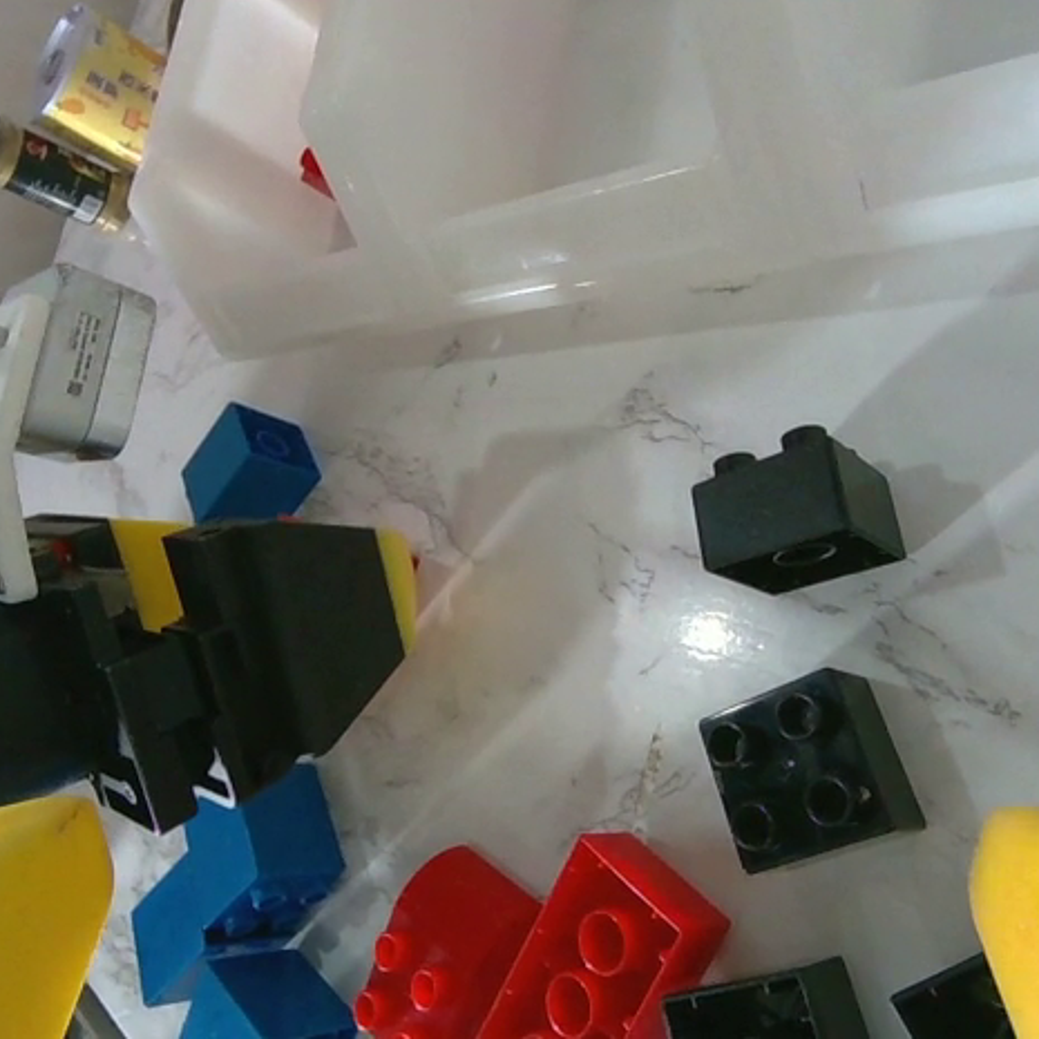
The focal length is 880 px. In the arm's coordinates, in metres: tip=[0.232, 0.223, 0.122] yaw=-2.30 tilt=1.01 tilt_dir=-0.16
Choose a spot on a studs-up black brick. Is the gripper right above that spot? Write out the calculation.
Studs-up black brick: at (812, 780)
Going straight down, the gripper lands at: (871, 848)
Gap right in the picture ≈ -0.008 m
Gap up in the picture ≈ 0.012 m
Picture right, in the arm's axes = (cos(yaw), sin(yaw)) = (cos(-2.30), sin(-2.30)) = (-0.666, -0.746)
Picture up, in the arm's axes = (-sin(yaw), cos(yaw)) = (0.746, -0.666)
Move = gap right * picture right + gap up * picture up = -0.008 * (-0.666, -0.746) + 0.012 * (0.746, -0.666) = (0.014, -0.002) m
Goal = tip + move = (0.232, 0.223) + (0.014, -0.002) = (0.246, 0.221) m
Length of the move = sqrt(0.014^2 + (-0.002)^2) = 0.014 m
Lined up (within 0.02 m)? 0.014 < 0.02, so yes
